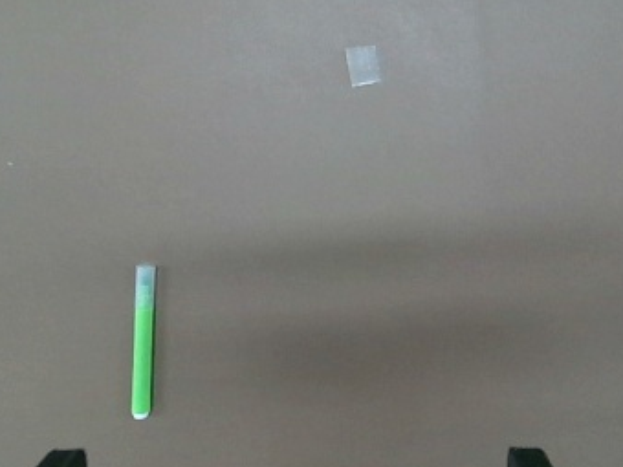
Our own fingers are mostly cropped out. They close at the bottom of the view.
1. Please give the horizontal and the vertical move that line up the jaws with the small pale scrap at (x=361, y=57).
0.023 metres to the right, 0.135 metres up
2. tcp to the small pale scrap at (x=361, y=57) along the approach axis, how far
0.414 metres
